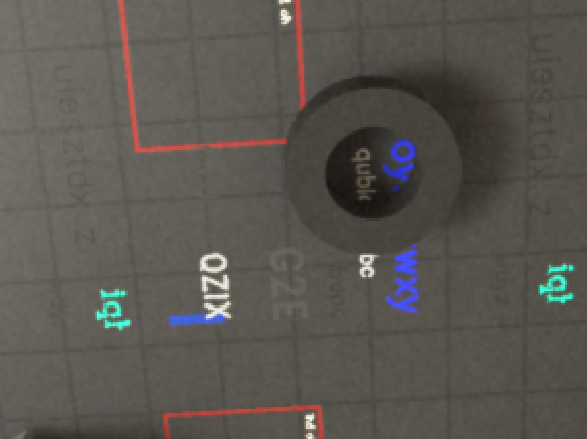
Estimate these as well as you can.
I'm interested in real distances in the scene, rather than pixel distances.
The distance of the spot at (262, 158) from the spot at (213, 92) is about 1.1 inches.
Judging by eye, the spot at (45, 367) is 14.4 inches from the camera.
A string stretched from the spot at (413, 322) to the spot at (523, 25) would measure 4.5 inches.
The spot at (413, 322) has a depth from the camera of 14.3 inches.
